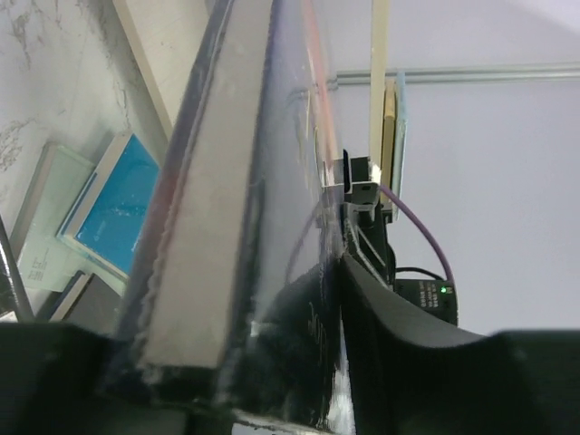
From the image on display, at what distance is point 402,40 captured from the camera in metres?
0.778

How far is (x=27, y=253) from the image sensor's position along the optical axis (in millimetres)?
344

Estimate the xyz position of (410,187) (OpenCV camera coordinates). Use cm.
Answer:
(27.9, -7.7, 86.1)

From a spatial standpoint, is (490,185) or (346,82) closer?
(490,185)

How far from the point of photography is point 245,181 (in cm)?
6.7

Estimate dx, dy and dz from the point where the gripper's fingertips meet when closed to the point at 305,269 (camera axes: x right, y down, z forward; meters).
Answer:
(0.004, -0.006, -0.060)

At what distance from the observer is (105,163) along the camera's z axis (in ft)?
1.369

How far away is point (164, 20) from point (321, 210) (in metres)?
0.460

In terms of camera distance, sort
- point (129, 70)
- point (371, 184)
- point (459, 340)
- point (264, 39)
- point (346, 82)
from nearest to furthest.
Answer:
1. point (459, 340)
2. point (264, 39)
3. point (371, 184)
4. point (129, 70)
5. point (346, 82)

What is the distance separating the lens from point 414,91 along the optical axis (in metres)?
0.894

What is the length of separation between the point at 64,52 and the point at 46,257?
228mm

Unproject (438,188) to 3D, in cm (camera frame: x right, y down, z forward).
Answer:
(34.2, -7.1, 84.7)

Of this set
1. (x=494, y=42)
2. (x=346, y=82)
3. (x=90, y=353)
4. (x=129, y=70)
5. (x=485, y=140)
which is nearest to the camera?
(x=90, y=353)

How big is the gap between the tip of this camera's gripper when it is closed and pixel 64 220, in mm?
340

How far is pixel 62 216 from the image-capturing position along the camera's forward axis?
1.244ft

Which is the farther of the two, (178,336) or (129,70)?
(129,70)

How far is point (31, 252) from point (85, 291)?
0.234ft

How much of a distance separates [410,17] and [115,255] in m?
0.694

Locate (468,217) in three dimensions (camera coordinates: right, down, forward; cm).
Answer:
(40.3, -0.2, 82.2)

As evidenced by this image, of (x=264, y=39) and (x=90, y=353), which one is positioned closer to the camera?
(x=90, y=353)

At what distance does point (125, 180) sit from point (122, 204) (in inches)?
1.15

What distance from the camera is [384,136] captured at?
1.470ft

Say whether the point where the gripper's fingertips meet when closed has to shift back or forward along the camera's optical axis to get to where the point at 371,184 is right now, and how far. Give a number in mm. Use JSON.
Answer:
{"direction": "forward", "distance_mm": 131}

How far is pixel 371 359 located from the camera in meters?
0.070

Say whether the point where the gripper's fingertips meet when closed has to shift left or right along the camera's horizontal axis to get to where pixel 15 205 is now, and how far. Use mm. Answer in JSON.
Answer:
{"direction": "left", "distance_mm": 275}

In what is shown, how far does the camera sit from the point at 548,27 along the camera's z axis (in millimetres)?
706

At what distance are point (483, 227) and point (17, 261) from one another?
84.7 centimetres
